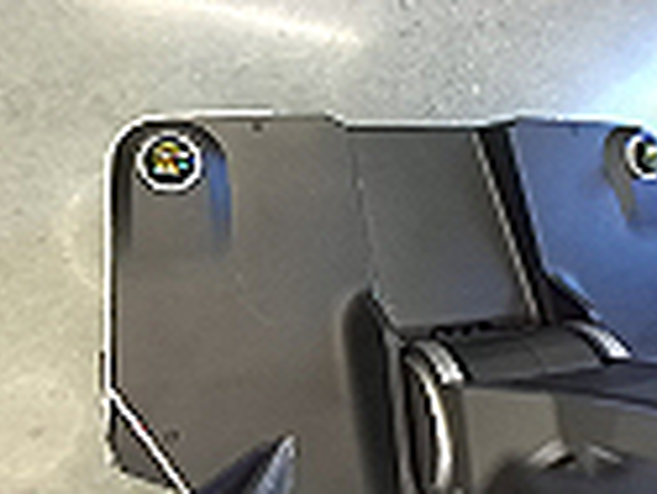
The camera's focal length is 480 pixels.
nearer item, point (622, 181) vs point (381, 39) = Point (622, 181).
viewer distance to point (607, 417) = 0.24 meters.
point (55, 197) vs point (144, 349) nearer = Point (144, 349).
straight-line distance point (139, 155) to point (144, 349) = 0.17 meters.
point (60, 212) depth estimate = 0.71 meters.
